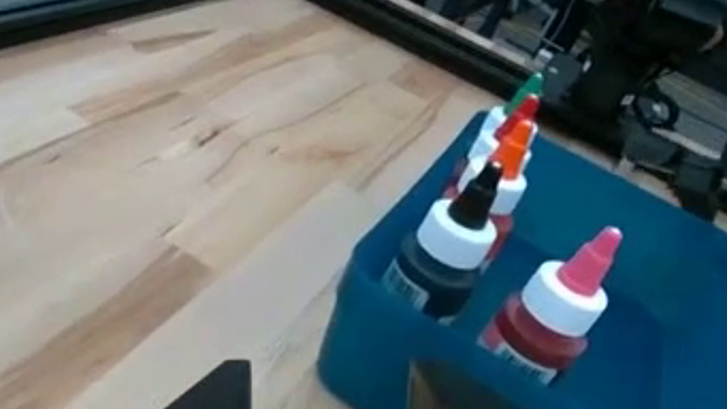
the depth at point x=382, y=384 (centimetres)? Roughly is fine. Approximately 29 cm.
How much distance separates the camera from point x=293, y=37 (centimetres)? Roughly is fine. The camera is 67 cm from point x=293, y=37.
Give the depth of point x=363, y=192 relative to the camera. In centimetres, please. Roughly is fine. The depth is 47 cm.
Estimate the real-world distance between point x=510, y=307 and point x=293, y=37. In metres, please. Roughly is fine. Looks like 0.46 m.
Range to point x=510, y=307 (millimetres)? 273 mm.
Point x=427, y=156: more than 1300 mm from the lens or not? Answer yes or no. No
